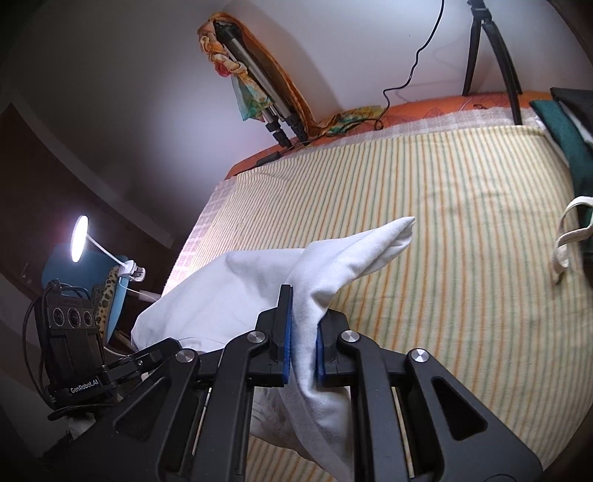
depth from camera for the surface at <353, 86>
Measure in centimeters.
Roughly 38.0 centimeters.

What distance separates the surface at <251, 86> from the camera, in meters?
Roughly 0.368 meters.

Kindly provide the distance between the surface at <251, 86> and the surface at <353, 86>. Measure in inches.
Roughly 8.0 inches.

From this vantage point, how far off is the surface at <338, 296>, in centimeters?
Roughly 22.2 centimeters.

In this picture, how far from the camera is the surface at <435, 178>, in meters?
Roughly 0.235 meters.

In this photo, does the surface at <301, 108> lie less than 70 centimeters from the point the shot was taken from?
Yes.

